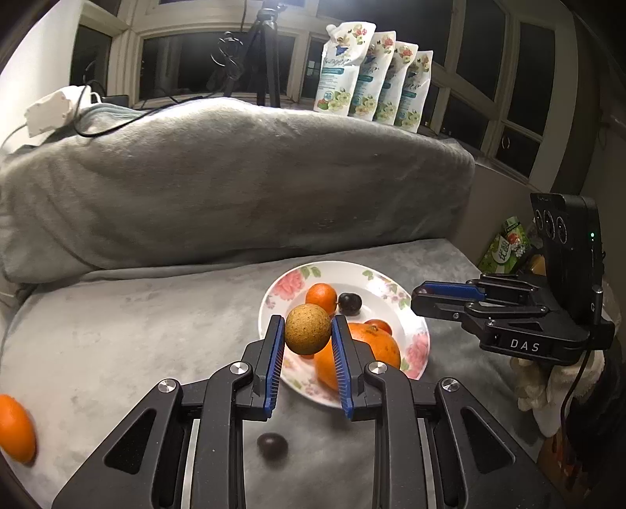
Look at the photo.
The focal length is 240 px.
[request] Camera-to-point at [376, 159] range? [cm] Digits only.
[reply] 29.8
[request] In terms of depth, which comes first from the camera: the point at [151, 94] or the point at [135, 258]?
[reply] point at [135, 258]
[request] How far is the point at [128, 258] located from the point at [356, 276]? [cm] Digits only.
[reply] 29.9
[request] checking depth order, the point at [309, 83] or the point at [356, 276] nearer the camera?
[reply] point at [356, 276]
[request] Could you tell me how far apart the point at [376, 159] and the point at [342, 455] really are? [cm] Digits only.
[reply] 33.8
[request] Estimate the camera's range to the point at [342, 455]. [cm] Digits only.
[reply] 14.8
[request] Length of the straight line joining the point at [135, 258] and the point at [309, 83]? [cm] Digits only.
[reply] 97.1
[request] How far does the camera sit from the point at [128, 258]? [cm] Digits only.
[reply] 25.3
